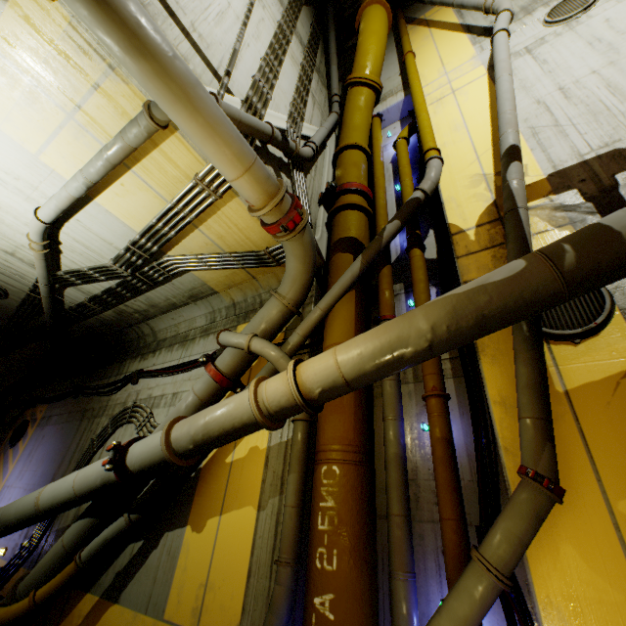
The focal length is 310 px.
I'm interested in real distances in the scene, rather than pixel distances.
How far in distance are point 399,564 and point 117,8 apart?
5.65m

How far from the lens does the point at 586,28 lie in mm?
5426

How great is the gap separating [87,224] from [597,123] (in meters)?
8.02

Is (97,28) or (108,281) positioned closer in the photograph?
(97,28)

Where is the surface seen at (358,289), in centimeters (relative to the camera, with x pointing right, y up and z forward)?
(73, 39, 504)

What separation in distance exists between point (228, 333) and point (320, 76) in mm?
8424

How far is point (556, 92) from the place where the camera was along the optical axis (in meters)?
5.05

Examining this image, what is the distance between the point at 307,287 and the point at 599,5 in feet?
23.8

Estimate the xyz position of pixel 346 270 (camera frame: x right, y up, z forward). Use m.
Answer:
(0.54, 0.68, 5.00)

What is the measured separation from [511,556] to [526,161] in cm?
498

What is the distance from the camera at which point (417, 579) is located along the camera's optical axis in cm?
325

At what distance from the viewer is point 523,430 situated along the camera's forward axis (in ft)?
8.90

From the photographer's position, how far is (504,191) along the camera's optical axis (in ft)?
13.3

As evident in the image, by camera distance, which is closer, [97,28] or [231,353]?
[97,28]

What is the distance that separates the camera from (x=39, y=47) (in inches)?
132

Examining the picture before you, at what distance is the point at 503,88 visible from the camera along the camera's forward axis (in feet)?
16.3

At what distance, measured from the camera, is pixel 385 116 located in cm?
809

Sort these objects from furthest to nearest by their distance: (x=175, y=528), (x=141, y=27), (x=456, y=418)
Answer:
(x=175, y=528) > (x=456, y=418) > (x=141, y=27)

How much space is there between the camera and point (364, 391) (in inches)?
163

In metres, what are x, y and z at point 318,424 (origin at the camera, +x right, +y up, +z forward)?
(0.07, -1.45, 4.09)

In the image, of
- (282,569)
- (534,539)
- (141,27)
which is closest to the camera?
(534,539)

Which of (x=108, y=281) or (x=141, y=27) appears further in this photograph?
(x=108, y=281)

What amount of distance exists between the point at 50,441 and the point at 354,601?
941 cm
